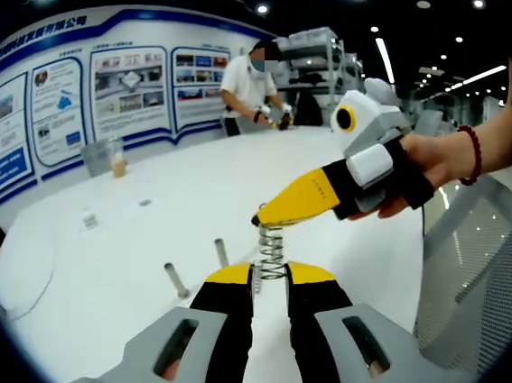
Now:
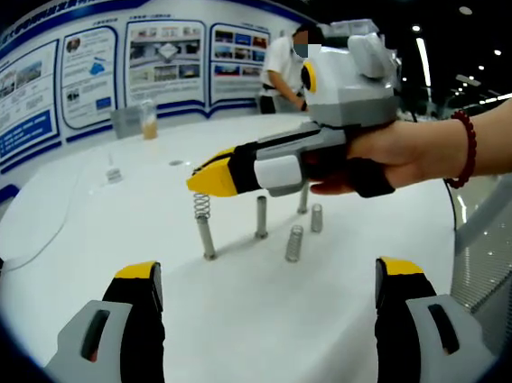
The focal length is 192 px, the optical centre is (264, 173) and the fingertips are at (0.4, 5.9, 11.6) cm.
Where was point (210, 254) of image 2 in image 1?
[184, 293]
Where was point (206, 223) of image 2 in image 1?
[173, 270]
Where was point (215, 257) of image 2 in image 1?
[188, 295]
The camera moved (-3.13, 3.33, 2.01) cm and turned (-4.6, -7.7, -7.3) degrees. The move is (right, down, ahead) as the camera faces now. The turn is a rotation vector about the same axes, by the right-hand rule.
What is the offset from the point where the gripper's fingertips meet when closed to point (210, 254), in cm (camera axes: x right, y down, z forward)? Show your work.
Match in image 1: (184, 293)
Lens distortion: too large to triangulate
Depth by eye ≈ 19.7 cm
Right of the camera ≈ -6.1 cm
Down from the camera ≈ 9.3 cm
From the fingertips = (right, down, depth) - fingertips = (-6.1, 9.3, 19.7) - (0.4, 5.9, 11.6) = (-6.5, 3.4, 8.1) cm
If I closed now, would that point be between the fingertips? no
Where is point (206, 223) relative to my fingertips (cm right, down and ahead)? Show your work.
Match in image 1: (173, 270)
Lens distortion: too large to triangulate
Depth by eye ≈ 18.0 cm
Right of the camera ≈ -5.8 cm
Down from the camera ≈ 5.1 cm
From the fingertips = (right, down, depth) - fingertips = (-5.8, 5.1, 18.0) - (0.4, 5.9, 11.6) = (-6.2, -0.8, 6.4) cm
If I closed now, would that point be between the fingertips? no
